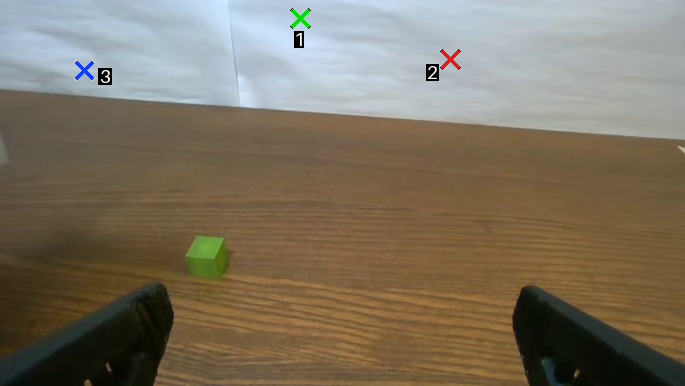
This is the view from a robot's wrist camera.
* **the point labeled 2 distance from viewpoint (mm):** 575
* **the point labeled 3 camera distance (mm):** 634
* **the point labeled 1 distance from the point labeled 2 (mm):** 252
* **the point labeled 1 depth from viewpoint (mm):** 556
